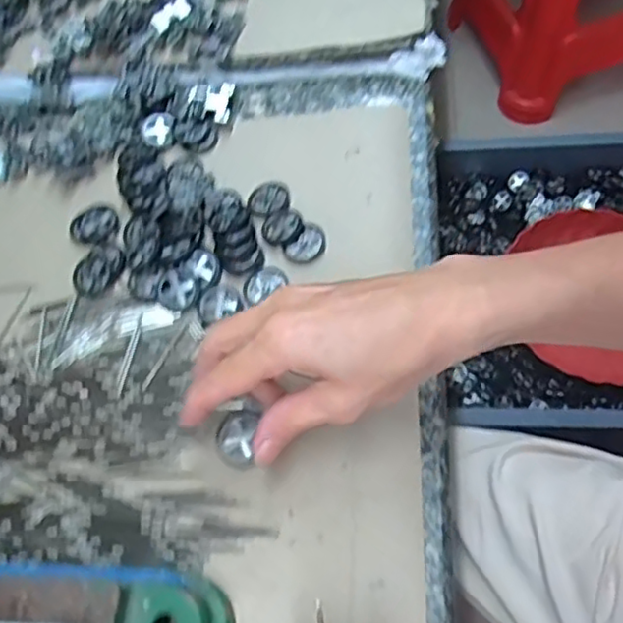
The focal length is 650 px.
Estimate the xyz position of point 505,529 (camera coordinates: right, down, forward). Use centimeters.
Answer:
(15.0, 16.8, 50.5)

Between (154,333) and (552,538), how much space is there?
32.9 centimetres

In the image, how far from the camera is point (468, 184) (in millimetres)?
919

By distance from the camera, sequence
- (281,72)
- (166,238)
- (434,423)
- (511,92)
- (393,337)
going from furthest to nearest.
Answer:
(511,92), (281,72), (166,238), (434,423), (393,337)

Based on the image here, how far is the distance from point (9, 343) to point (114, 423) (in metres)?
0.09

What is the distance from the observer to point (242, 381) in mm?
299

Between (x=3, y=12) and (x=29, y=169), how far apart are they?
147 mm

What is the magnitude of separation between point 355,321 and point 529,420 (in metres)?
0.51

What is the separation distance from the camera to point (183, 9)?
48.4 cm

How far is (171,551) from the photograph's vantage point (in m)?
0.33

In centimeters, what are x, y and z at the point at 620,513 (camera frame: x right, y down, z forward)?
(22.3, 14.6, 47.0)

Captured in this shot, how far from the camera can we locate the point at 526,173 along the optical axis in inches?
35.91

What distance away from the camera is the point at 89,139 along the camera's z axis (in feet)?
1.52

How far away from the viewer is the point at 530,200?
903 mm

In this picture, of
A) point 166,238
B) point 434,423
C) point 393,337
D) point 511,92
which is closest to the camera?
point 393,337

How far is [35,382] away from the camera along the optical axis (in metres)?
0.38

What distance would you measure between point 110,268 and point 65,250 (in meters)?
0.04

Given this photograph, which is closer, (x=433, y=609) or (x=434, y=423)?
(x=433, y=609)

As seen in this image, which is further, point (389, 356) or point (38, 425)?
point (38, 425)

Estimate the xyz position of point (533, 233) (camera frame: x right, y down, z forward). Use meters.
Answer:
(0.289, -0.102, 0.851)

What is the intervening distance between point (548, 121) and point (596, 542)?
1.05 metres

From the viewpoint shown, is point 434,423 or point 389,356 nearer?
point 389,356

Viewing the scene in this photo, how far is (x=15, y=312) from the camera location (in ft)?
1.36
